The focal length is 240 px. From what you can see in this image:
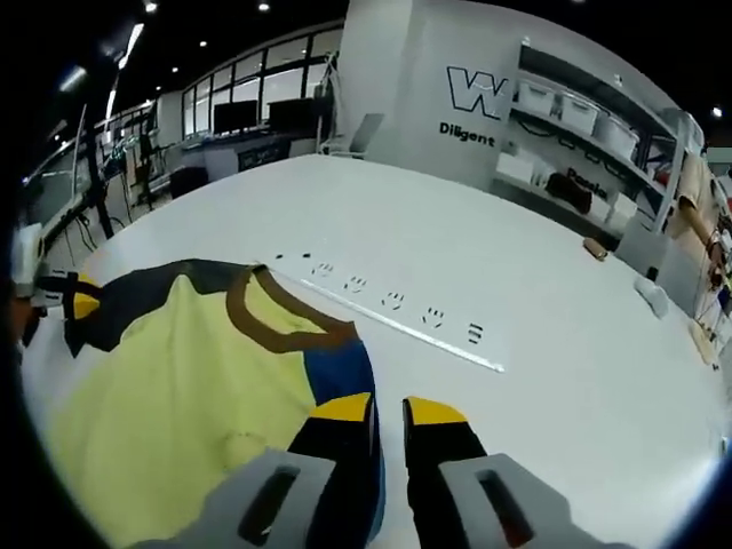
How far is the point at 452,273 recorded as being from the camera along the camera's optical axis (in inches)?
11.08

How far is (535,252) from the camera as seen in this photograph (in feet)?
1.230

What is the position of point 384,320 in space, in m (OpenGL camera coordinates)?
(0.004, -0.030, -0.212)

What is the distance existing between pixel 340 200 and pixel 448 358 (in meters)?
0.352

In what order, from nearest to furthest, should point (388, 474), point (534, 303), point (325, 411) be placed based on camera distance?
point (325, 411) → point (388, 474) → point (534, 303)

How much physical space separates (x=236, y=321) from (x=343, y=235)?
19.1 cm

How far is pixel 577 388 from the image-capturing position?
0.162 m

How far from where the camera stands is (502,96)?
4.739 feet

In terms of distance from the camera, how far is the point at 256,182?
1.668 ft

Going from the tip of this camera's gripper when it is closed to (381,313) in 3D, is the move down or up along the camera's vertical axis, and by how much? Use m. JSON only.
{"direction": "up", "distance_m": 0.031}

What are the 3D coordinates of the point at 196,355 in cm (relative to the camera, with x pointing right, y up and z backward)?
(-14.2, -5.3, -14.1)

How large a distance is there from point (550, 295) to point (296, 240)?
355 mm

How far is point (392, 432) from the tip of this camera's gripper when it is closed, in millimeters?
40

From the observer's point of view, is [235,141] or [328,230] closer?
[328,230]

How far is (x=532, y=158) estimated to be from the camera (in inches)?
52.77

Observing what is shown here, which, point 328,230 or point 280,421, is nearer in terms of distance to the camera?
point 280,421

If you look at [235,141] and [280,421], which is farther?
[235,141]

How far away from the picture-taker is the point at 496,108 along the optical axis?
1.537 metres

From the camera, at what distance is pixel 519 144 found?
162.7 centimetres

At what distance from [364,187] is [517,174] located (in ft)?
4.603

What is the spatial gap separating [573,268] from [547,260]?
0.074m

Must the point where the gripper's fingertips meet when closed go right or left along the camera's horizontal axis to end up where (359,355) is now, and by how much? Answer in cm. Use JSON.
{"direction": "left", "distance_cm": 2.6}

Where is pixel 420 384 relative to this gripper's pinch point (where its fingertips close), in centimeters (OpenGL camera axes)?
(1.8, -1.7, -3.9)

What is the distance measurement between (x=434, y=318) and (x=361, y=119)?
228.0cm

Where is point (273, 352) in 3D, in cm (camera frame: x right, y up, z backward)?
(-8.0, -5.0, -16.5)

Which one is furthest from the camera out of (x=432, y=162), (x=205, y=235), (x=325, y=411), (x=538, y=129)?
(x=432, y=162)

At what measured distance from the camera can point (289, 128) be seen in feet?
6.143
